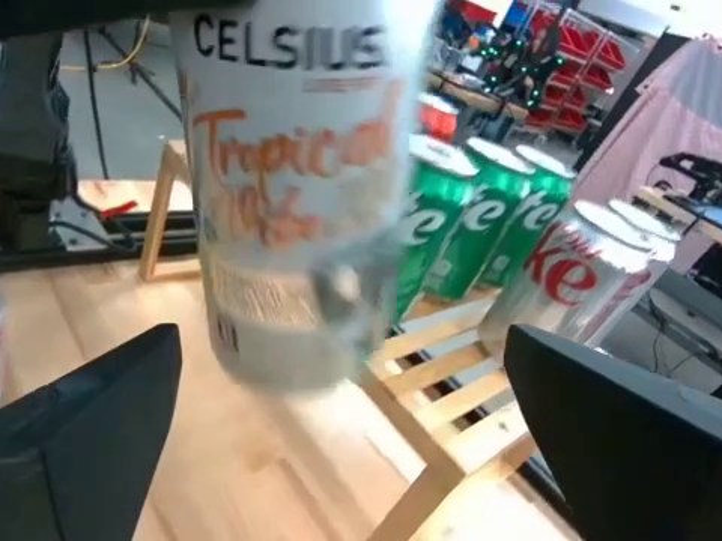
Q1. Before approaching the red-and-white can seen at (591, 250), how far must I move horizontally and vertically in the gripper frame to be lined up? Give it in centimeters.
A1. It's 16.2 centimeters right and 4.0 centimeters down in the gripper's frame.

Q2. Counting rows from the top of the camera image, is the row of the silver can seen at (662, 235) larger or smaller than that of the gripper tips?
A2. The row number is smaller for the silver can seen at (662, 235).

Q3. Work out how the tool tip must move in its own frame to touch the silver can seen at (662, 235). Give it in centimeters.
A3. The fingertips will meet the silver can seen at (662, 235) after a gripper-frame move of 23.9 centimeters right, 4.4 centimeters down and 23.4 centimeters forward.

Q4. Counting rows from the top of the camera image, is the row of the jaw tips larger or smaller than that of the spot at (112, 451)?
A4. The row number is smaller for the jaw tips.

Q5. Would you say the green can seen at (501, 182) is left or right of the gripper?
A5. Right!

